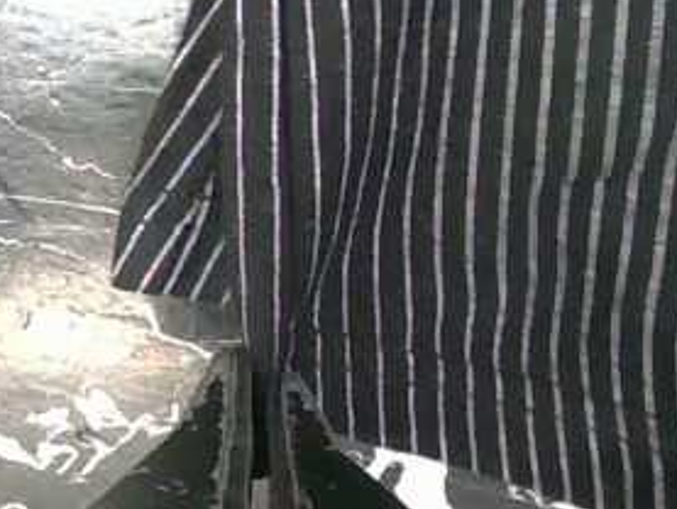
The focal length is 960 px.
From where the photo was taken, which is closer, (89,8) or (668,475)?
(89,8)

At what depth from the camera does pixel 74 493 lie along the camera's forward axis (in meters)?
0.175

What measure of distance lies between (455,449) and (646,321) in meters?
0.039

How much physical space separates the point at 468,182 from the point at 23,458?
0.309 feet

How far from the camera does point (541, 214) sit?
15.8 cm

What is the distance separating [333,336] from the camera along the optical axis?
16.2 centimetres

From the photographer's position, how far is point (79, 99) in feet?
0.491

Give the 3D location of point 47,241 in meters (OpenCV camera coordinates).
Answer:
(-0.049, -0.002, 0.158)

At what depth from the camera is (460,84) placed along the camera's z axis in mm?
151

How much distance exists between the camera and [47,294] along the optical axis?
6.34 inches

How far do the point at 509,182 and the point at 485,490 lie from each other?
0.058 metres

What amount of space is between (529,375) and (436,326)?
0.061 feet

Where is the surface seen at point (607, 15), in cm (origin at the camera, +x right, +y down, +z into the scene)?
(4.0, -3.6, 14.8)

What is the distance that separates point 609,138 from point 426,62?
32mm

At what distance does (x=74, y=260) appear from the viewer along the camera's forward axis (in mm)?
159

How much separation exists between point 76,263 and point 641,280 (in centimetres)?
9.4

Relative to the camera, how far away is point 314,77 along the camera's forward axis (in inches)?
5.85

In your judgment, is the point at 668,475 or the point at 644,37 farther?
the point at 668,475

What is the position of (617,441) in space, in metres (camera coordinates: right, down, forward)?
(0.048, 0.033, 0.170)

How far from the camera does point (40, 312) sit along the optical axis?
16.2 centimetres
